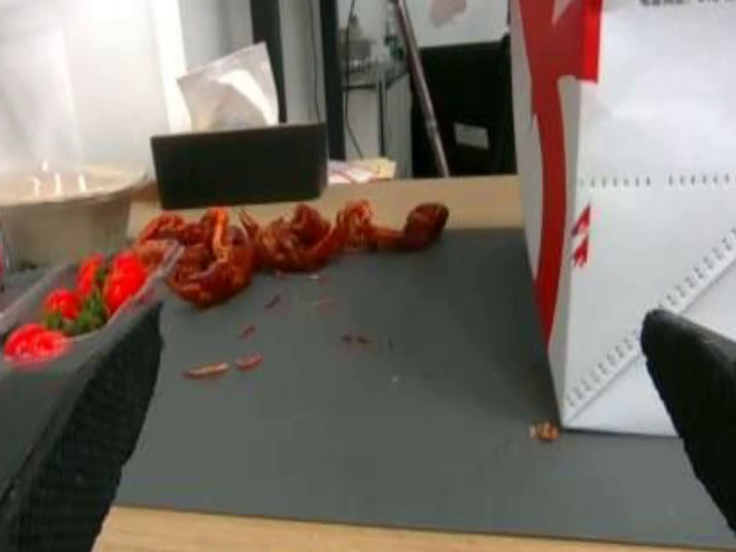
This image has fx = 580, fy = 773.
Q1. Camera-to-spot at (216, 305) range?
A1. 19.1 inches.

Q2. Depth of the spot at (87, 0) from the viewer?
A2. 33.8 inches.

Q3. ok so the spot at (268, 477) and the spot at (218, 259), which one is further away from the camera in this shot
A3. The spot at (218, 259).

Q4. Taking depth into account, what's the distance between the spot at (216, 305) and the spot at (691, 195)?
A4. 13.9 inches.

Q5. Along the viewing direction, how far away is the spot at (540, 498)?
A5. 10.4 inches.

